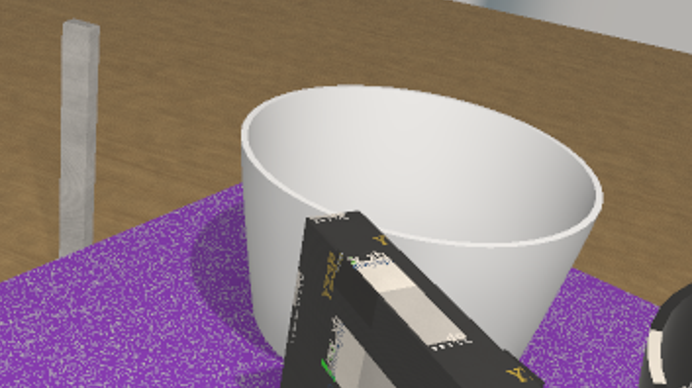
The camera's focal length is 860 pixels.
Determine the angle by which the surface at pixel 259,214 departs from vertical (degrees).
9°
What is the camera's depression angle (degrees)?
27°
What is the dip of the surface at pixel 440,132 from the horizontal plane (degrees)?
81°
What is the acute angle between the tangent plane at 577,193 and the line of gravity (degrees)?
8°
